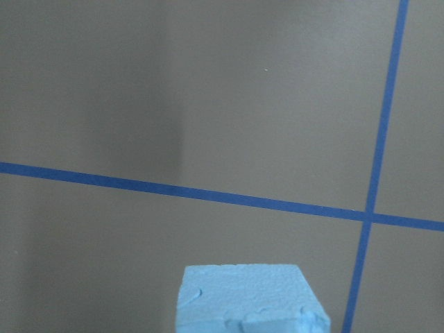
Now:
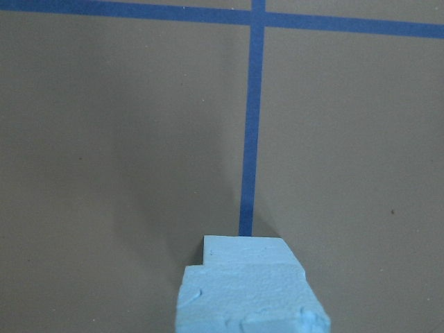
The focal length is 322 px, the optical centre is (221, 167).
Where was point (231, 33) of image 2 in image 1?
[349, 226]
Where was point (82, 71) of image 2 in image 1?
[248, 244]
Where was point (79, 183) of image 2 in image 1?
hidden
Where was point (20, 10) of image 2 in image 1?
[212, 201]
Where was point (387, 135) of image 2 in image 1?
[442, 298]
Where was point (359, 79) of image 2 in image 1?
[428, 260]
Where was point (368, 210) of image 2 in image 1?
out of view
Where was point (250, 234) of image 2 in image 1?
out of view
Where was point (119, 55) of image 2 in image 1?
[274, 235]
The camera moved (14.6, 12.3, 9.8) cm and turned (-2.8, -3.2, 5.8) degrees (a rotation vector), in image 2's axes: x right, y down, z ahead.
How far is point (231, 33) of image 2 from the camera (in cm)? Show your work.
Match in image 1: (349, 226)
Lens distortion: small
With the camera's turn undone = (349, 226) rotated by (2.8, 3.2, -5.8) degrees = (374, 197)
Disparity in y = 197 - 33 = 164 px
Pixels from centre = 197 - 167 = 30 px
Depth = (focal length · move down - pixels from centre · move ahead) / disparity = (322 · 12.3 - 30 · 9.8) / 164 = (3960.6 - 294) / 164 = 3666.6 / 164 = 22.4 cm
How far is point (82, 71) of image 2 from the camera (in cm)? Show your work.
Match in image 1: (248, 244)
Lens distortion: small
With the camera's turn undone = (248, 244) rotated by (2.8, 3.2, -5.8) degrees = (273, 224)
Disparity in x = 273 - 82 = 191 px
Pixels from centre = 273 - 221 = 52 px
Depth = (focal length · move right - pixels from centre · move ahead) / disparity = (322 · 14.6 - 52 · 9.8) / 191 = (4701.2 - 509.6) / 191 = 4191.6 / 191 = 21.9 cm
